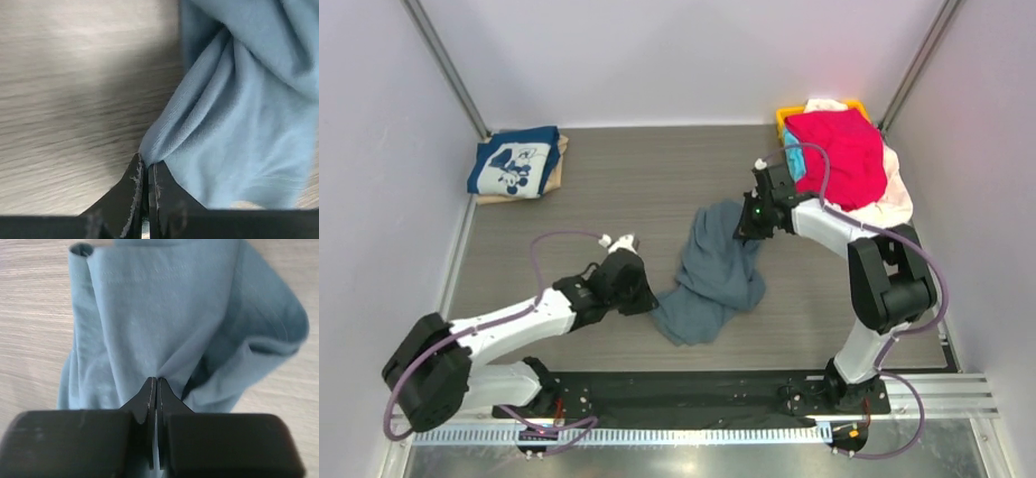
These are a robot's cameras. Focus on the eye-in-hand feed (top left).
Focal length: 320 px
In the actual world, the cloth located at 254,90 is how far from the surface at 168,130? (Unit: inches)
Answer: Just about 2.3 inches.
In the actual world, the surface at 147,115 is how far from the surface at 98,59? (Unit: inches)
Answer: Just about 1.8 inches.
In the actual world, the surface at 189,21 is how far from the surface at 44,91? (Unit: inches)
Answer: Just about 3.5 inches.
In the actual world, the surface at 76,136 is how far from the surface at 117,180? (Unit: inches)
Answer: Just about 1.6 inches.
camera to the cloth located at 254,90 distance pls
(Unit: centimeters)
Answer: 17.8 centimeters.
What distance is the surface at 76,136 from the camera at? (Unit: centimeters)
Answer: 17.7 centimeters, roughly.
